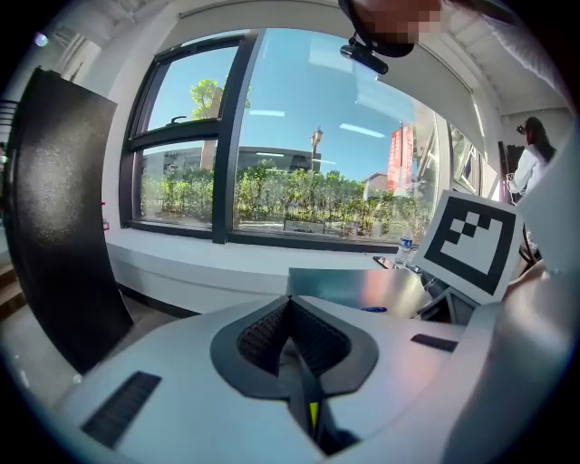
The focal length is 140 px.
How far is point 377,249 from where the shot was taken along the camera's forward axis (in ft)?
2.707

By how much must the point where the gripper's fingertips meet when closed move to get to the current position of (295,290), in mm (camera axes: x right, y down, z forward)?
(7, 73, 160)

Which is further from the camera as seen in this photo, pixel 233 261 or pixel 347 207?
pixel 347 207

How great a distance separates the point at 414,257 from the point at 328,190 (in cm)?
72.8

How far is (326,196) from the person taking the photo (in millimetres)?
822

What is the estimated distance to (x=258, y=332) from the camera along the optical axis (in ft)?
0.227

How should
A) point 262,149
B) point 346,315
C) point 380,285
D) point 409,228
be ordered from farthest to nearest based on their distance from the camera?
point 409,228 > point 262,149 > point 380,285 > point 346,315

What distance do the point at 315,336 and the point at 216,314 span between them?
0.065 meters

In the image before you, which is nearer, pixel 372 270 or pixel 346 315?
pixel 346 315

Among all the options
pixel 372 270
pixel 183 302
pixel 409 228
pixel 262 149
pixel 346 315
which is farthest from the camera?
pixel 409 228

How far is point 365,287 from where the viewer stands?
292 mm

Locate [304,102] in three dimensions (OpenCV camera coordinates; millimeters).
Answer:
(103, -803, 677)

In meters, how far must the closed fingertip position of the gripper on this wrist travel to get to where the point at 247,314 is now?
0.048

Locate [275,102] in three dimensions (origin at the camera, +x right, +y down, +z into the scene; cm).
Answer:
(-8.5, -79.5, 67.1)

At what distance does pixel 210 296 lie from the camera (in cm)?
52.3

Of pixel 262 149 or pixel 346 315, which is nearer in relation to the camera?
pixel 346 315

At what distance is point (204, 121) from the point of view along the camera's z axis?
0.603 metres

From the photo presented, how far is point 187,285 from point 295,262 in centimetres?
51.0

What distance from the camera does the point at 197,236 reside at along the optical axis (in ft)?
2.420

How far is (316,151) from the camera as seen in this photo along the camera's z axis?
758 millimetres

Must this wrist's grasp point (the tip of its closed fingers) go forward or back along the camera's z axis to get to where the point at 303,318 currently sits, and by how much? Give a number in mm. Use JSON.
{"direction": "back", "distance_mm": 22}

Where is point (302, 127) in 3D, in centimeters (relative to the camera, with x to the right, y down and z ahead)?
(8.2, -62.5, 71.8)

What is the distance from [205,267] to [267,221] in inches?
18.10

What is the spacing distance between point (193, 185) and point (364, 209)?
114.0 centimetres

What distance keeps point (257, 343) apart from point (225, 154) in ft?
2.566

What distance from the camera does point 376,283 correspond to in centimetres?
31.1

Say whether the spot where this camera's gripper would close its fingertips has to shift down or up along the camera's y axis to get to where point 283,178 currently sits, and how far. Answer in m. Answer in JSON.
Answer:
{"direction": "up", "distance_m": 0.363}
